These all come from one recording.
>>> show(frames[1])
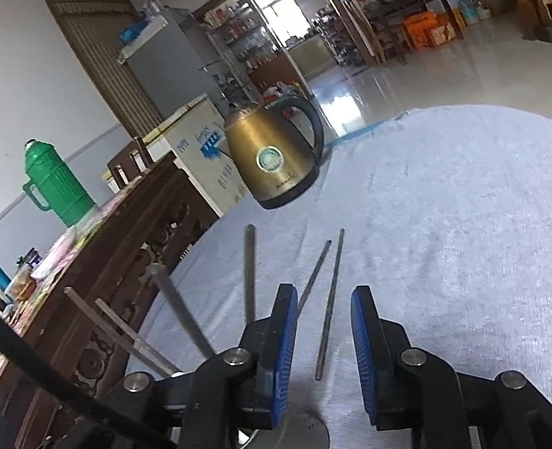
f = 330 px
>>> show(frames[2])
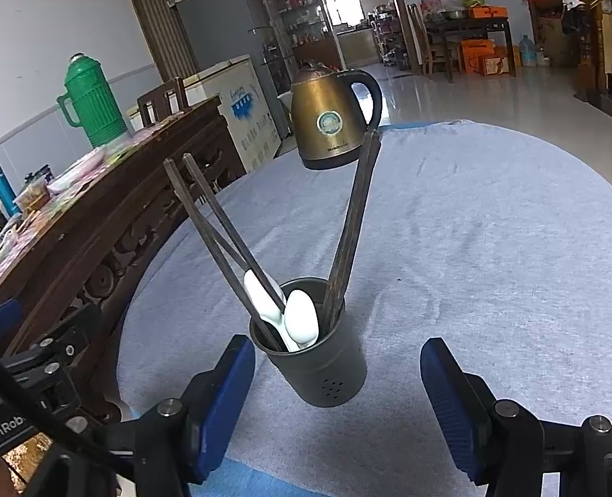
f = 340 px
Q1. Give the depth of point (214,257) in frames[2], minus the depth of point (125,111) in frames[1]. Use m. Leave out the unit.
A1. -2.26

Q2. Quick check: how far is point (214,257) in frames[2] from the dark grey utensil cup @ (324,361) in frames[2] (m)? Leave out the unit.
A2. 0.12

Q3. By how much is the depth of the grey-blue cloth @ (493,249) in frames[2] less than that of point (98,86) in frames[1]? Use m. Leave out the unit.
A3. 1.91

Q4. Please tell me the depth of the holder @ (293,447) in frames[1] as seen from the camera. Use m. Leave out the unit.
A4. 0.22

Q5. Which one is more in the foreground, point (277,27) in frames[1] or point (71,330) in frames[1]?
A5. point (71,330) in frames[1]

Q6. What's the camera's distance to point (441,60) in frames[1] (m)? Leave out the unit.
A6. 2.74

